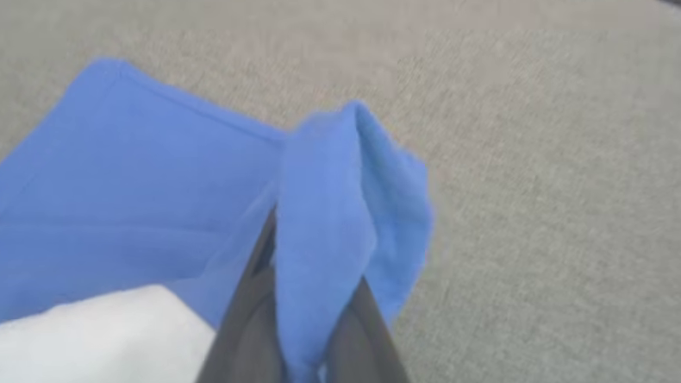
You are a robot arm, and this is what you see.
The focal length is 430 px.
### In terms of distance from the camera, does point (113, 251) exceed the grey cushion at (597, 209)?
nope

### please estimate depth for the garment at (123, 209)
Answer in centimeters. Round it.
I'd estimate 18cm.

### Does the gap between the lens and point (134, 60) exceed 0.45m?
nope

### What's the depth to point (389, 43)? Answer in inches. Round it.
About 9in from the camera.

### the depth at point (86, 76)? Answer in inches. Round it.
8in.

